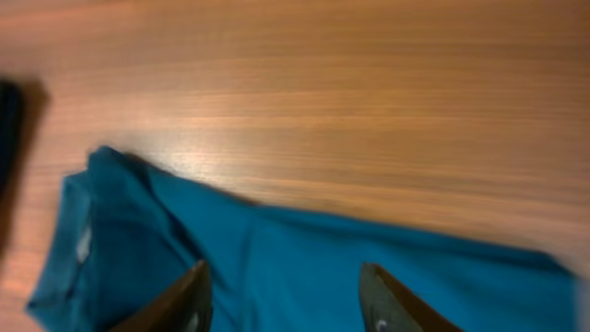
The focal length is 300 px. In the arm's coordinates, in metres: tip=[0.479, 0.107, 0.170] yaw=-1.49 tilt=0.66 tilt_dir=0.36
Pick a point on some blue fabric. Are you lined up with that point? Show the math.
Blue fabric: pixel (286, 254)
Going straight down, the gripper lands at: (333, 243)
Offset right in the picture ≈ -0.043 m
Offset up in the picture ≈ -0.012 m
Picture right, in the arm's axes = (cos(yaw), sin(yaw)) = (cos(-1.49), sin(-1.49)) = (0.081, -0.997)
Picture up, in the arm's axes = (-sin(yaw), cos(yaw)) = (0.997, 0.081)
Move = offset right × picture right + offset up × picture up = -0.043 × (0.081, -0.997) + (-0.012) × (0.997, 0.081) = (-0.015, 0.042) m
Target = tip + move = (0.479, 0.107) + (-0.015, 0.042) = (0.464, 0.149) m
Length of the move = √((-0.015)² + 0.042²) = 0.045 m
Lined up (within 0.02 m)? 0.045 ≥ 0.02, so no
